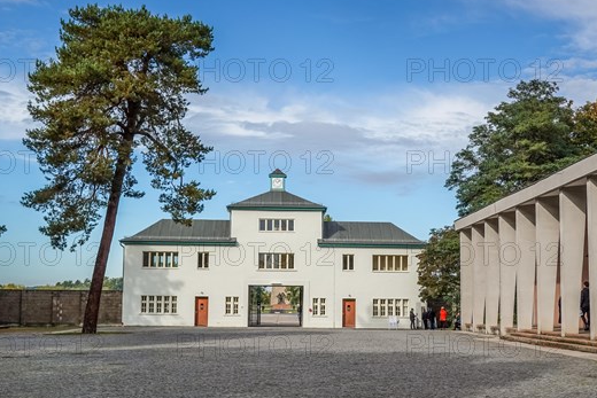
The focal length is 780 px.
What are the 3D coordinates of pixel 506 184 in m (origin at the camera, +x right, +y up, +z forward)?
(11.92, 0.85, 44.98)

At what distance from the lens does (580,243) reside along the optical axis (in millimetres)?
22072

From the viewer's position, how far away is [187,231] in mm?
57925

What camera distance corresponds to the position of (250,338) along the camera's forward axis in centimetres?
2892

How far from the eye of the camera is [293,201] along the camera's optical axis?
189 ft

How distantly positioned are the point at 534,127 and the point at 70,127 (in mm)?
26242

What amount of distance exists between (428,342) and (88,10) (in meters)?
18.5

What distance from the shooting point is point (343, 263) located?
56.8m

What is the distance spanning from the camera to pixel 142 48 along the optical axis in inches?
1195

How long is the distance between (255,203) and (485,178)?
702 inches

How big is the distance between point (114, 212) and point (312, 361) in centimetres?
1733

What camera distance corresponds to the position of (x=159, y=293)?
180ft

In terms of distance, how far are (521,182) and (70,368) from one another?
3461 cm

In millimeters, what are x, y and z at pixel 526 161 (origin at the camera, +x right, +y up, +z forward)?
(12970, 2157, 44767)

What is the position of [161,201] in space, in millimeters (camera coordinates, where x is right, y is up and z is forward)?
(-5754, -97, 32811)

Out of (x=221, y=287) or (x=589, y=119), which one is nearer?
(x=589, y=119)

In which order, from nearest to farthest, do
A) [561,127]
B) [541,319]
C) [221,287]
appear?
[541,319] → [561,127] → [221,287]

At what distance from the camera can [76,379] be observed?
12.9 metres

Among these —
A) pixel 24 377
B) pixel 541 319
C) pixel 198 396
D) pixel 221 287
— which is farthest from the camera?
pixel 221 287

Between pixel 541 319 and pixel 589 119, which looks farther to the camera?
pixel 589 119

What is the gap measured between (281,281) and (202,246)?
6.22 meters

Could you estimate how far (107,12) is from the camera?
103 feet

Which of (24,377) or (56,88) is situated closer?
(24,377)
